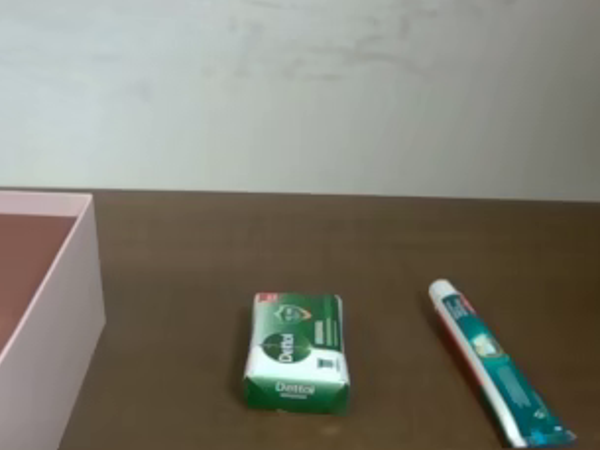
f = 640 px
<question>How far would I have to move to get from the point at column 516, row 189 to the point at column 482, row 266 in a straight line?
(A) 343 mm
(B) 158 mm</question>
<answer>B</answer>
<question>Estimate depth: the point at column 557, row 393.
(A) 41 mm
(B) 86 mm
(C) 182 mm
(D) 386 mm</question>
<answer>D</answer>
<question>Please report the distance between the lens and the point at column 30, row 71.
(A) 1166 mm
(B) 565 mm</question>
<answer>B</answer>
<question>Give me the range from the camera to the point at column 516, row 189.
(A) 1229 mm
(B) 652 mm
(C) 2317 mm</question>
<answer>B</answer>
